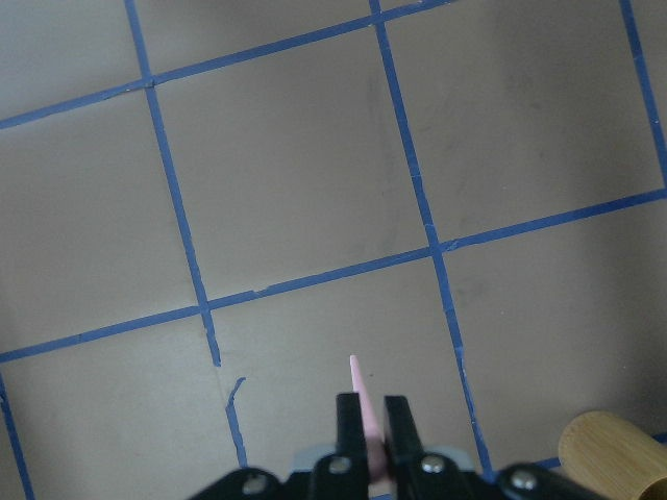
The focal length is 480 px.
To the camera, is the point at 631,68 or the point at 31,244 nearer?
the point at 631,68

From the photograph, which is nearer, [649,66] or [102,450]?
[649,66]

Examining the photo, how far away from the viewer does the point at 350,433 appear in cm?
13.0

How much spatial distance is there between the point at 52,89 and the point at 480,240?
0.470 meters

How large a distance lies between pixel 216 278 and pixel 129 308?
3.87 inches

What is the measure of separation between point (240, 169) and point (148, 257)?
0.134 metres

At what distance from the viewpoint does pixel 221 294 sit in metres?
0.500

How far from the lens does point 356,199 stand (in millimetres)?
489

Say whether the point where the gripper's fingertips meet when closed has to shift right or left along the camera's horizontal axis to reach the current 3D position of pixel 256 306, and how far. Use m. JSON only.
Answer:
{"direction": "left", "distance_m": 0.096}

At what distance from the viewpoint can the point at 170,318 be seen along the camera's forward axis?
504 millimetres

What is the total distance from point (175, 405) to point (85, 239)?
199 mm

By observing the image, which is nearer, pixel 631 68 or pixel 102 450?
pixel 631 68

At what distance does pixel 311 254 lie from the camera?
0.494m

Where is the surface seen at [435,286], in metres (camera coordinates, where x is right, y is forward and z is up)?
(0.097, 0.488, -0.041)

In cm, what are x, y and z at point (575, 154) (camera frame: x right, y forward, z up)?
(23.4, 47.6, 9.1)

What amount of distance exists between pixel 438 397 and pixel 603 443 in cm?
15.1

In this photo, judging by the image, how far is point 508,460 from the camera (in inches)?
19.32

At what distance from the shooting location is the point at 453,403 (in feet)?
1.612

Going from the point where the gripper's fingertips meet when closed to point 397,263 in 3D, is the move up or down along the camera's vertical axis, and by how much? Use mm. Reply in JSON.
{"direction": "up", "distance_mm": 44}

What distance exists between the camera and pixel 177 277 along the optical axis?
502 mm

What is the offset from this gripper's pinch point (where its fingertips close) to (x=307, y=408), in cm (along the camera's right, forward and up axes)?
(-4.4, 34.0, -10.8)

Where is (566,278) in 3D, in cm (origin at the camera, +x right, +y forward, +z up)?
(22.7, 48.1, -3.2)

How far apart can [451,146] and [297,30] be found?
194 mm

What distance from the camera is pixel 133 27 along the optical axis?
49.5 cm

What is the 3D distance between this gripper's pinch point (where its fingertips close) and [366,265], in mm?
334
